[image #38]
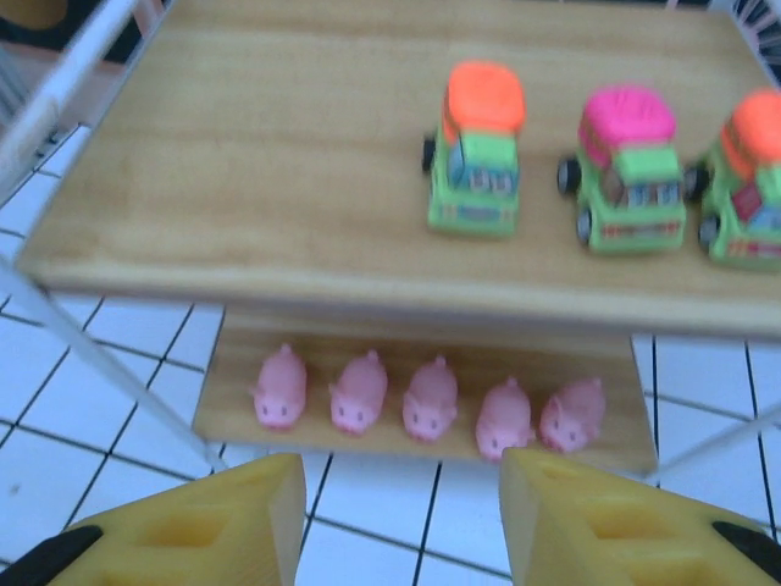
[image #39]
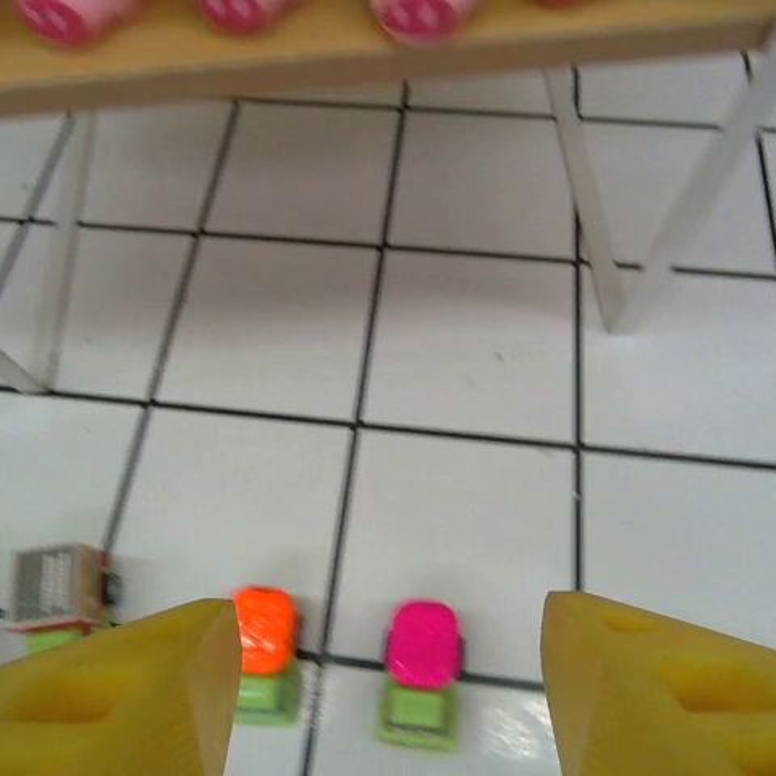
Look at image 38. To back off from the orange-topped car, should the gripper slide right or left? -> left
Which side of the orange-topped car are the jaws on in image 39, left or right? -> right
